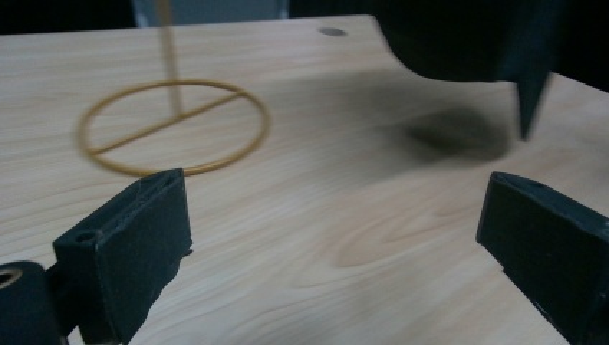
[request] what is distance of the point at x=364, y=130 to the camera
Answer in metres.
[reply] 0.302
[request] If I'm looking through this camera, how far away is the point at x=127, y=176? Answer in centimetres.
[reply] 22.2
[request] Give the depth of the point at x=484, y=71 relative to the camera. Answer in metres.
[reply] 0.205
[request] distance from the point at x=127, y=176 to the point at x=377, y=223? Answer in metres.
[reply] 0.179
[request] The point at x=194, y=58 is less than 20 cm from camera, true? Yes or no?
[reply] no
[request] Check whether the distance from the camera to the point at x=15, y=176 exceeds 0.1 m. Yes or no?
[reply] yes
